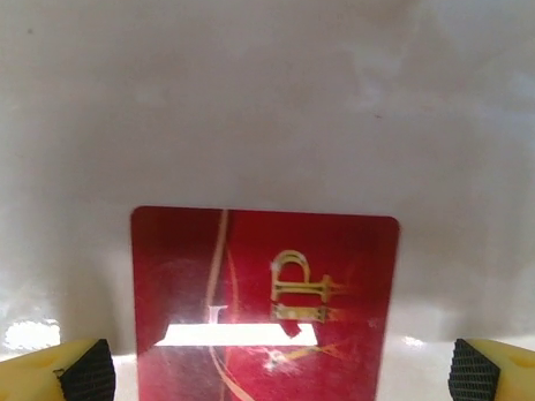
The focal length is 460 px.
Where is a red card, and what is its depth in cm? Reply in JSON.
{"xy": [258, 278], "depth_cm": 9.5}
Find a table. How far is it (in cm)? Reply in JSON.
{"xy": [281, 82], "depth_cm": 8.4}
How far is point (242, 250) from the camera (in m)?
0.093
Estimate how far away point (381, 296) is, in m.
0.098
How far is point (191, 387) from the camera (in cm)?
10.3
